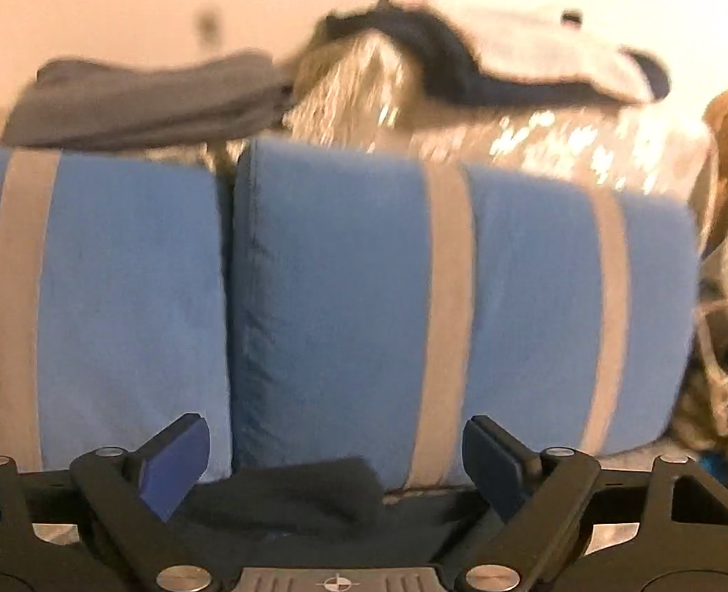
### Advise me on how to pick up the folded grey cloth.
Pinch it gently through all its layers and lift it slowly so it stays folded.

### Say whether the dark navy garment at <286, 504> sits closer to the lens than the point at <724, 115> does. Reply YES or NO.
YES

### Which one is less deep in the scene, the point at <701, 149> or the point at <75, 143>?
point at <75, 143>

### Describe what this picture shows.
A black two-fingered gripper faces two blue cushions with beige stripes, with folded fabric and shiny plastic wrapping behind them and dark cloth in front.

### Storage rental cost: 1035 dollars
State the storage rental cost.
The storage rental cost is 1035 dollars.

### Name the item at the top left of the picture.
It is a folded piece of dark grey fabric.

